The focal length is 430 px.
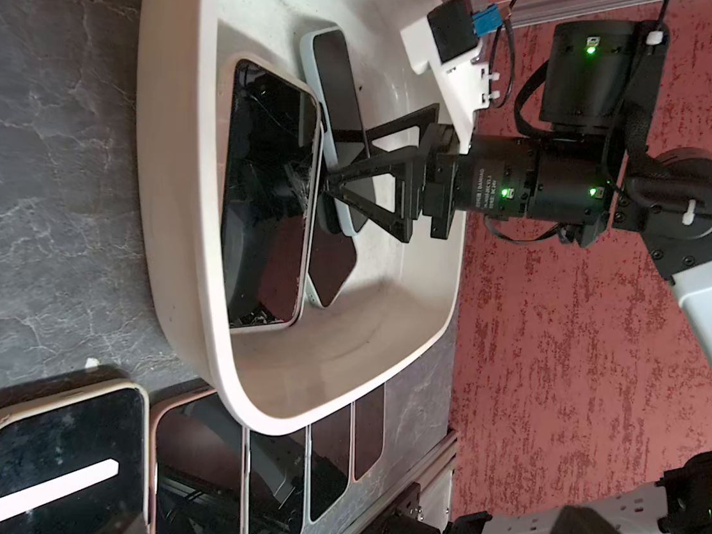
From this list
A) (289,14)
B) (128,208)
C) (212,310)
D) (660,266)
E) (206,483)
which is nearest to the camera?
(212,310)

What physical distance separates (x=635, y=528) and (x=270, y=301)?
1.156 feet

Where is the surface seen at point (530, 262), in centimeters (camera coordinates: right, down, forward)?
(31.2, -0.5, 77.3)

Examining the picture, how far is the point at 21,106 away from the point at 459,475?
2.766 ft

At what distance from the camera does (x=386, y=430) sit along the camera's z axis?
0.533 meters

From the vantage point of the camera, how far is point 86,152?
20.8 centimetres

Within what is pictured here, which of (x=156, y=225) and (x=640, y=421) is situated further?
(x=640, y=421)

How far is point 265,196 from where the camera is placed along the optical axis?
27.2 cm

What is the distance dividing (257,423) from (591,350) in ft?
2.226

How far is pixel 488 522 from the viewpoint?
467 mm

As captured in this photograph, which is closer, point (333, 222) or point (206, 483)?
point (206, 483)

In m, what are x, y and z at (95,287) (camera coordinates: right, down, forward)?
(-0.130, 0.010, 0.215)

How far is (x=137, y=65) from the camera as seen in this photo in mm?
211

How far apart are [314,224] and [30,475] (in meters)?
0.213

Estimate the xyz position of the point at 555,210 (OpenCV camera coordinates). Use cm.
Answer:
(14.8, -3.8, 32.1)

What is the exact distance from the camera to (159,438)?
0.791 feet

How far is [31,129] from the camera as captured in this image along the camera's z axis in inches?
7.39

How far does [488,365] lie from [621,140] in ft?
1.853

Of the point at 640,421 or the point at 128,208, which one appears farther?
the point at 640,421

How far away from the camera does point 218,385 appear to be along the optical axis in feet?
0.614

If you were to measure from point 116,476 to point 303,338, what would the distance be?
15.7 cm

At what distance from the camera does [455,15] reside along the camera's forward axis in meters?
0.293

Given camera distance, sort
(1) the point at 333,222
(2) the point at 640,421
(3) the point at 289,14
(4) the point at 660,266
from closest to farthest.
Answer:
(4) the point at 660,266 < (3) the point at 289,14 < (1) the point at 333,222 < (2) the point at 640,421
